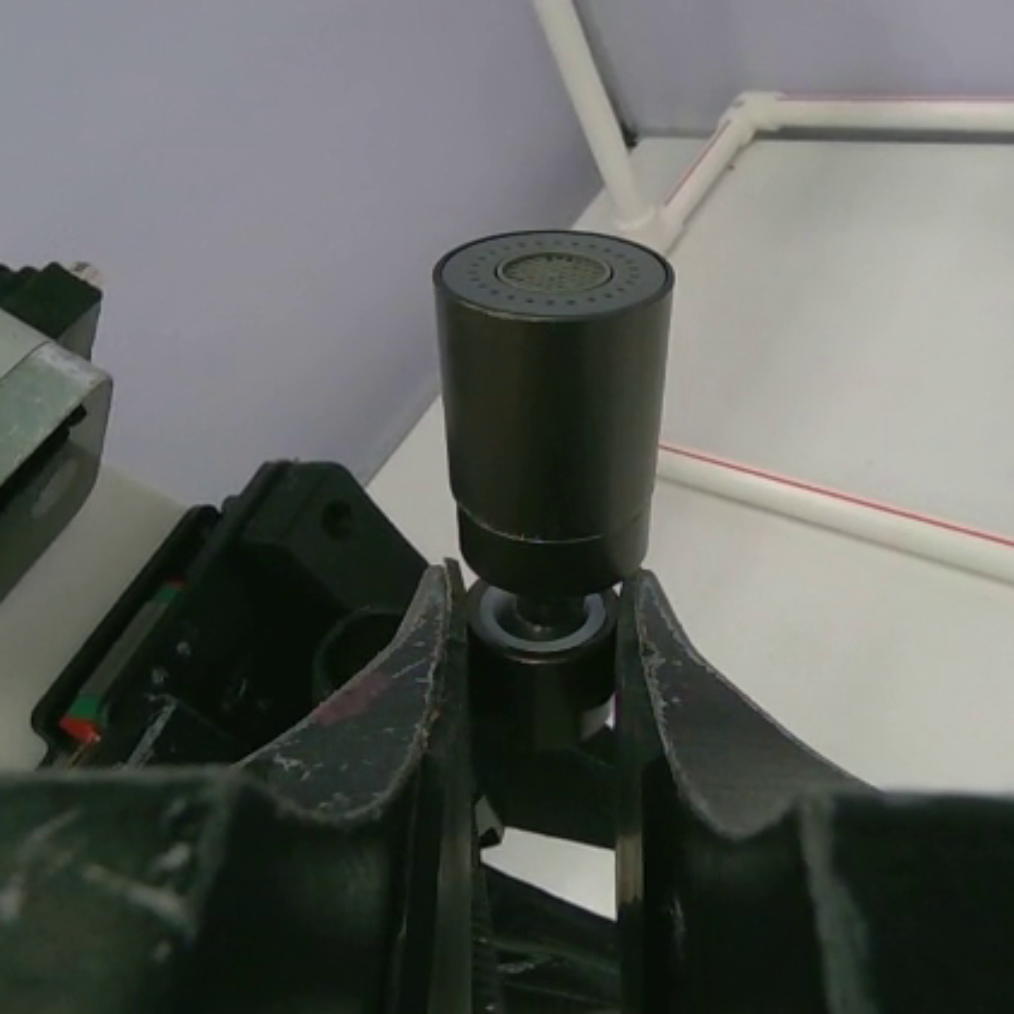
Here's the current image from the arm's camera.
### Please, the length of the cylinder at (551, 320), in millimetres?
I'd say 45 mm.

